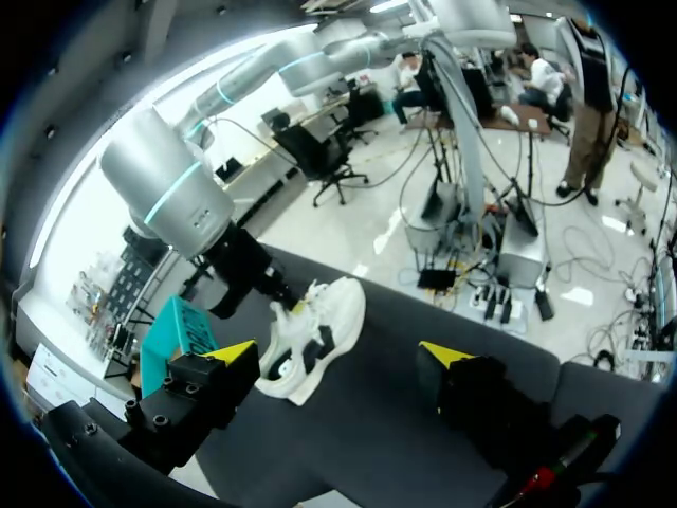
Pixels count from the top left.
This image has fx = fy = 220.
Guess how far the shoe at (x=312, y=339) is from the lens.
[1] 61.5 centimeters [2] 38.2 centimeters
[2] 38.2 centimeters
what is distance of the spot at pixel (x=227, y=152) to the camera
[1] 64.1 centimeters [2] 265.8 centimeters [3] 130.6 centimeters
[2] 265.8 centimeters
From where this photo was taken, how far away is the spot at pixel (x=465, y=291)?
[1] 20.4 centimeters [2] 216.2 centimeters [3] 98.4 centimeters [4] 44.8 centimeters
[3] 98.4 centimeters
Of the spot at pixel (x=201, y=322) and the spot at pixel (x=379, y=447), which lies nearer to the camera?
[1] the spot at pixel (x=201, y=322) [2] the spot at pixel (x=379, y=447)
[2] the spot at pixel (x=379, y=447)
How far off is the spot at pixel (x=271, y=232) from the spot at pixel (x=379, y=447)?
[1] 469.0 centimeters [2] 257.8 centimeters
[2] 257.8 centimeters
